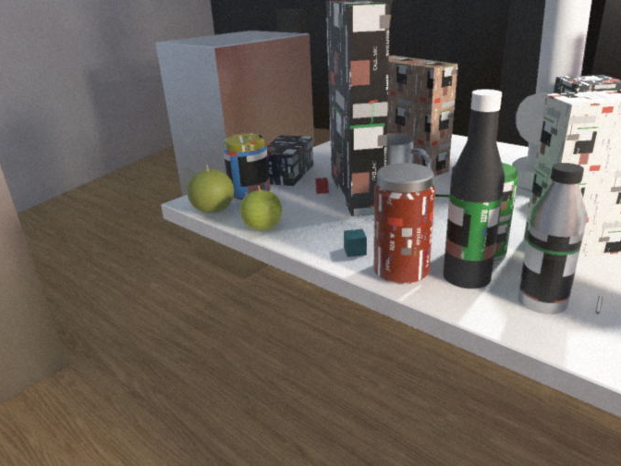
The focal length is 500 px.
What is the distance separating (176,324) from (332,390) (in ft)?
2.421

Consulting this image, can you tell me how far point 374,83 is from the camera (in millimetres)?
722

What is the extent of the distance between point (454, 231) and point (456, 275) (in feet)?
0.191

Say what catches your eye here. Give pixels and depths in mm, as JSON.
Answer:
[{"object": "box", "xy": [289, 159], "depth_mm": 921}, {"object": "jar", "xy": [247, 164], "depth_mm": 859}, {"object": "bottle", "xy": [475, 198], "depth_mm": 556}]

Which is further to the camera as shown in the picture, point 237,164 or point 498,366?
point 498,366

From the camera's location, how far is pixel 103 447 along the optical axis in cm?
153.2

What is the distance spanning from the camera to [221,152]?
82.57 inches

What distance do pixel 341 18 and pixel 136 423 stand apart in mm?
1402

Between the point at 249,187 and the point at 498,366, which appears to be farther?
the point at 498,366

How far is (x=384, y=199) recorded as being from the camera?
1.902 ft

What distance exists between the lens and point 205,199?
80.9 centimetres

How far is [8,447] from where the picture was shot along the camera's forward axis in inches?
61.03

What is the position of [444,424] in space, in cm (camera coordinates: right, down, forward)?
(41.4, 59.0, 152.8)

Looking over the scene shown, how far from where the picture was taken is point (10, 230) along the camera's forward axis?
1.591 metres

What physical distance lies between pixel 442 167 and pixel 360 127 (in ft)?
0.919

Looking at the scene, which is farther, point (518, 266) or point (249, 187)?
point (249, 187)

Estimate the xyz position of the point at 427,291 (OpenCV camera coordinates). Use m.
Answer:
(0.143, 0.072, 0.608)

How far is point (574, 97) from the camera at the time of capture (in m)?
0.600
